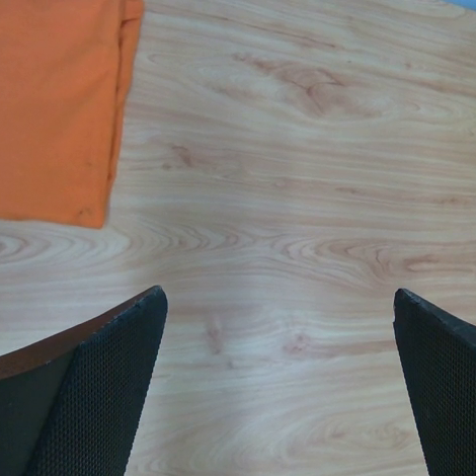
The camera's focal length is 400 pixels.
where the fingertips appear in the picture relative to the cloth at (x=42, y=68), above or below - Below.
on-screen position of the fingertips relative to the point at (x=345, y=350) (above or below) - Above.
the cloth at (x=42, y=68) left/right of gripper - Left.
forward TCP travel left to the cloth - 23.2 cm.
